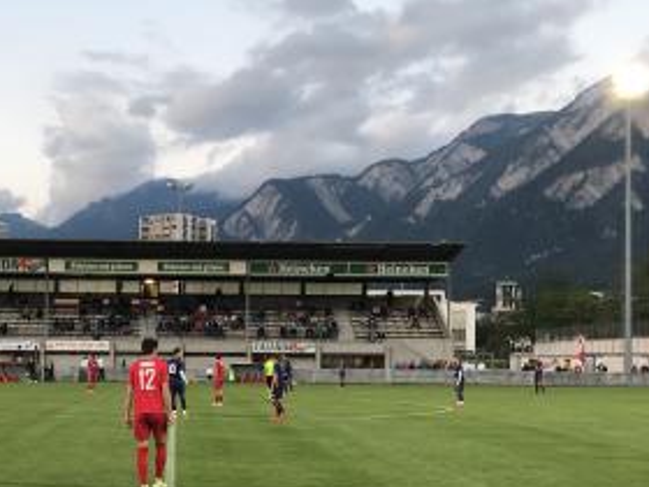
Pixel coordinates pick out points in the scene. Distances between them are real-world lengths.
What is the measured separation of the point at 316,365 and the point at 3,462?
201 feet

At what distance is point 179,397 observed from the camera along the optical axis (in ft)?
94.0

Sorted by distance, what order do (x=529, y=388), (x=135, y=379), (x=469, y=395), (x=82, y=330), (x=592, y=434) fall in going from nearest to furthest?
(x=135, y=379) < (x=592, y=434) < (x=469, y=395) < (x=529, y=388) < (x=82, y=330)

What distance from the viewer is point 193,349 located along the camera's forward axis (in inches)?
2913

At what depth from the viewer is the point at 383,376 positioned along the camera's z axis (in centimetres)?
6313

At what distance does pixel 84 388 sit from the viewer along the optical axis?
5077cm

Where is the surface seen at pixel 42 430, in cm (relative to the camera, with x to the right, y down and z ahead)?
(-638, 422, 2171)

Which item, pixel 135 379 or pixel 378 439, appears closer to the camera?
pixel 135 379

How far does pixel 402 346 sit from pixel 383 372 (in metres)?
13.9

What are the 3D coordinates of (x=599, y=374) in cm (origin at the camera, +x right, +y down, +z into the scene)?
(1624, 794, 6129)

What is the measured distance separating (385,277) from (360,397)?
38887 millimetres

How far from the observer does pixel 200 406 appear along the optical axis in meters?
33.7

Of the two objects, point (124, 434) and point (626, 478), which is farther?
point (124, 434)

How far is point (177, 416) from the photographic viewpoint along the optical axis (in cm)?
2741

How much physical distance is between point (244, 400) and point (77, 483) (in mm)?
26658

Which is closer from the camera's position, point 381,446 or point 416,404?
point 381,446

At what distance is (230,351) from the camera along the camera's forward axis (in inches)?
2934

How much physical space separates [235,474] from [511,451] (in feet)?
21.5

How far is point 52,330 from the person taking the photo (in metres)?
75.6

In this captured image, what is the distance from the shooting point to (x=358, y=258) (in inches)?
3184

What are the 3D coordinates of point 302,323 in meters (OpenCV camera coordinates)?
(-1.80, 6.46, 79.97)

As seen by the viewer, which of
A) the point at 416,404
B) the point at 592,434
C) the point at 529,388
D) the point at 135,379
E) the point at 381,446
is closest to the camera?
the point at 135,379

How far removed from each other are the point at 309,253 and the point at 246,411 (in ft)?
163
